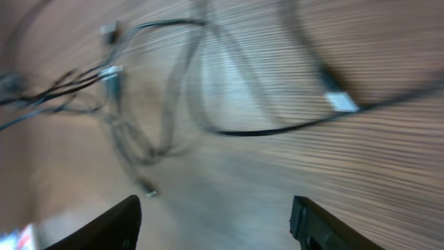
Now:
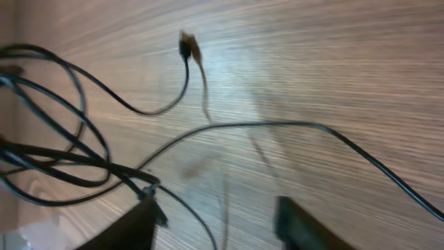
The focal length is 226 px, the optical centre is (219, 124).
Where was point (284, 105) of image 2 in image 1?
[171, 99]
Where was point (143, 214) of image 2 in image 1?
on the gripper
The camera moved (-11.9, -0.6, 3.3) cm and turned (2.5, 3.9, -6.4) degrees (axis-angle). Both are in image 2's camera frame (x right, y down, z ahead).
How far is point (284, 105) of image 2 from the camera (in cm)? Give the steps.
Match in image 1: (171, 99)
Lens distortion: small
Corrected for the turn = (171, 99) rotated by (-2.5, -3.9, 6.4) degrees = (158, 102)
Disparity in x = 158 - 284 = -126 px
Pixels from centre = 158 - 219 = -61 px
Depth = (focal length × move right - pixels from centre × move ahead) / disparity = (226 × (-11.9) - (-61) × 3.3) / (-126) = (-2689.4 - (-201.3)) / (-126) = -2488.1 / (-126) = 19.7 cm
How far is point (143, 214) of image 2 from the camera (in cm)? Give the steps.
Match in image 1: it moves with the camera, so can't triangulate
Depth ≈ 7.6 cm
